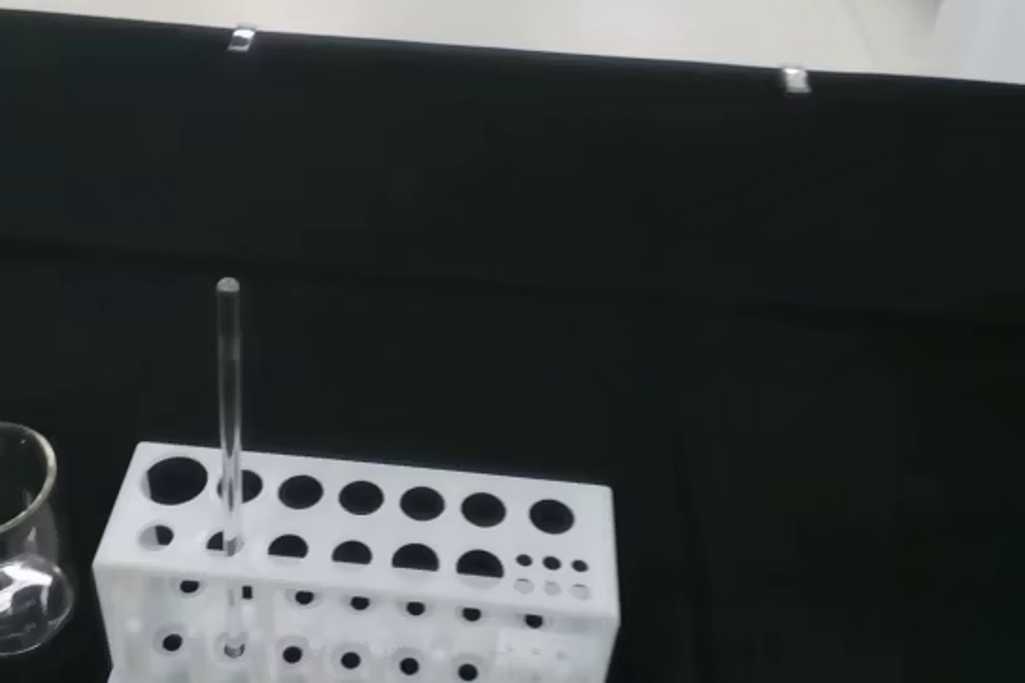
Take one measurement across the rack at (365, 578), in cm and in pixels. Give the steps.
Physical span: about 22.8 cm
Edge pixels: (93, 566), (616, 566)
Apparent span = 616 - 93 = 523 px
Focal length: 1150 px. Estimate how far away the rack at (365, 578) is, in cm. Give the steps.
Distance from the camera = focal length * physical span / apparent span = 1150 * 22.8 / 523 = 50.1 cm
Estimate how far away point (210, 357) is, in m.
0.72
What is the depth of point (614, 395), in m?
0.72
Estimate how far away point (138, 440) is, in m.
0.67
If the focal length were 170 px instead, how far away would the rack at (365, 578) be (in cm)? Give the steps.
Distance from the camera = focal length * physical span / apparent span = 170 * 22.8 / 523 = 7.4 cm
